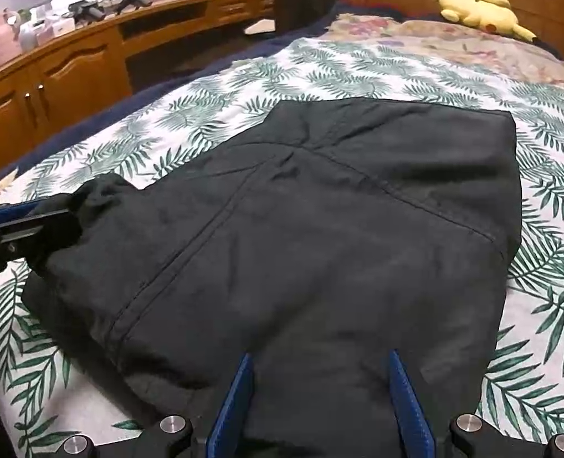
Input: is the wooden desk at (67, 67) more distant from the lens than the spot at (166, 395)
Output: yes
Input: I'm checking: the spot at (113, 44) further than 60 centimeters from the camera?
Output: yes
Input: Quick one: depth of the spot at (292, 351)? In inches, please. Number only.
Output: 4.9
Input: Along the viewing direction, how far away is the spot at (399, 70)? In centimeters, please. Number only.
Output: 71.2
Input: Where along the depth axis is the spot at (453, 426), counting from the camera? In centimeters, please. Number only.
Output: 6.6
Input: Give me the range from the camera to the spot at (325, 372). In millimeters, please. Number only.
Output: 117
